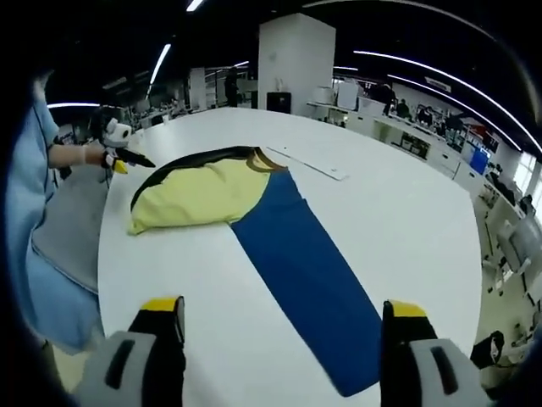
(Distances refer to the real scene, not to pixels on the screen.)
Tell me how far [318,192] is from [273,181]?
10.2 cm

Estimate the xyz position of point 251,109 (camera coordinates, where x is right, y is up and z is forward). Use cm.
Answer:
(-26.5, 96.7, 139.2)

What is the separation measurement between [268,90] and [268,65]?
0.509 metres

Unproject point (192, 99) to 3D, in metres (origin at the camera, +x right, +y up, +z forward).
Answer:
(-2.805, 3.746, 4.300)

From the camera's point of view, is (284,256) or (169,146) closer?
(284,256)

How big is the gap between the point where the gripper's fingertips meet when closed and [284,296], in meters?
0.085

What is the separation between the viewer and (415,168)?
1.857 feet

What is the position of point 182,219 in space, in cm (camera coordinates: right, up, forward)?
(-17.2, -0.4, 28.1)

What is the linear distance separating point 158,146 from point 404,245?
1.008 m

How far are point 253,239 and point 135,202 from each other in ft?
1.002

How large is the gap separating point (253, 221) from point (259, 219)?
0.011 m

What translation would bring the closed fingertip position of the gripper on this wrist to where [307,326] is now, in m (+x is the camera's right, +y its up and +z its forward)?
(0.019, -0.068, 0.044)

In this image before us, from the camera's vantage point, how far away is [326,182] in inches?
16.19

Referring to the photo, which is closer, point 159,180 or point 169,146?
point 159,180

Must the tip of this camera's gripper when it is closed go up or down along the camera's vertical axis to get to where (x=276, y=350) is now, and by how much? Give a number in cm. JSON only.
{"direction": "down", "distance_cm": 8.6}

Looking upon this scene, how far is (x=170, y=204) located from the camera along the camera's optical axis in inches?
10.87

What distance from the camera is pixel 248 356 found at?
0.144 meters

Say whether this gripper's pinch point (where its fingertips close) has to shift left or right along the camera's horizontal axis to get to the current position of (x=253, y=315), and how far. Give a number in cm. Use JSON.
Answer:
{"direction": "left", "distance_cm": 4.2}

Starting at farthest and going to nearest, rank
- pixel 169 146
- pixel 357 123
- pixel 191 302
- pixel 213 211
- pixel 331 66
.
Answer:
pixel 331 66 → pixel 357 123 → pixel 169 146 → pixel 213 211 → pixel 191 302

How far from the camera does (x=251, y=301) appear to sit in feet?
0.644

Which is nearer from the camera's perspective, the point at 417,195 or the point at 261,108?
the point at 417,195

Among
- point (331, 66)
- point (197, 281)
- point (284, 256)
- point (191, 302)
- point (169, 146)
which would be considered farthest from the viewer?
point (331, 66)

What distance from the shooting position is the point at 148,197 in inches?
10.80

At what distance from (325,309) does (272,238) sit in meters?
0.131

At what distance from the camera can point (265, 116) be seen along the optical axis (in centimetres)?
107.7

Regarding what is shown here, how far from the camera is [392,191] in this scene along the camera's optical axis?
0.403m

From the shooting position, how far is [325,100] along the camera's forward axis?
215.7cm
